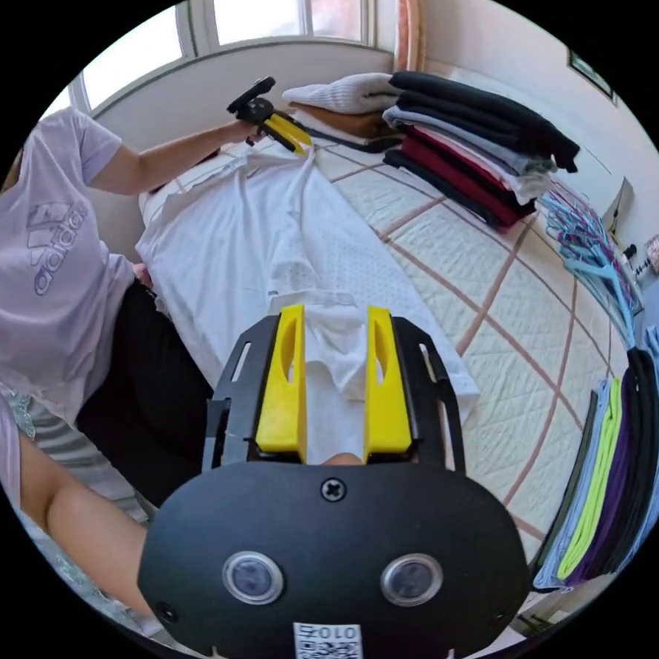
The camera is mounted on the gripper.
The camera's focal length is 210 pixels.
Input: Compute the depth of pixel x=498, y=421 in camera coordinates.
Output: 17.2 centimetres.
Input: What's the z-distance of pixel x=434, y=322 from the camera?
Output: 22.2 centimetres.
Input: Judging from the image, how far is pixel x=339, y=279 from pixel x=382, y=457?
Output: 21.5 centimetres.
